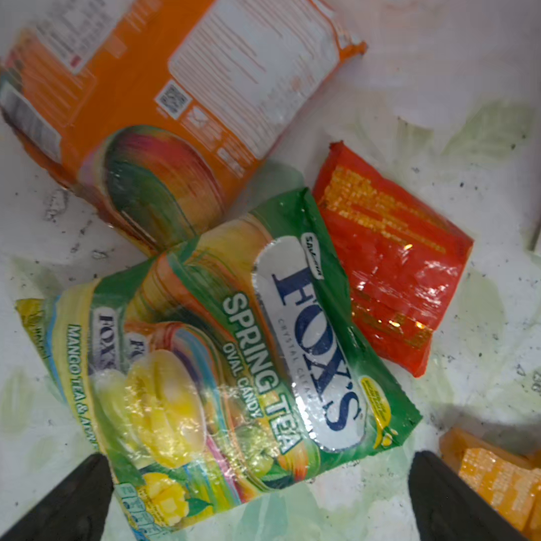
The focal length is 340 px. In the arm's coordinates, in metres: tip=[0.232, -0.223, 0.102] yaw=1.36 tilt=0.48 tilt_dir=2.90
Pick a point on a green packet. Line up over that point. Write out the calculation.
Green packet: at (226, 384)
Where the gripper would land: (258, 404)
Gap right in the picture ≈ -0.014 m
Gap up in the picture ≈ 0.008 m
Picture right, in the arm's axes = (cos(yaw), sin(yaw)) = (cos(1.36), sin(1.36)) = (0.209, 0.978)
Picture up, in the arm's axes = (-sin(yaw), cos(yaw)) = (-0.978, 0.209)
Move = gap right × picture right + gap up × picture up = -0.014 × (0.209, 0.978) + 0.008 × (-0.978, 0.209) = (-0.011, -0.012) m
Goal = tip + move = (0.232, -0.223) + (-0.011, -0.012) = (0.221, -0.235) m
Distance to move = √((-0.011)² + (-0.012)²) = 0.016 m
Already lined up (within 0.02 m)? 0.016 < 0.02, so yes
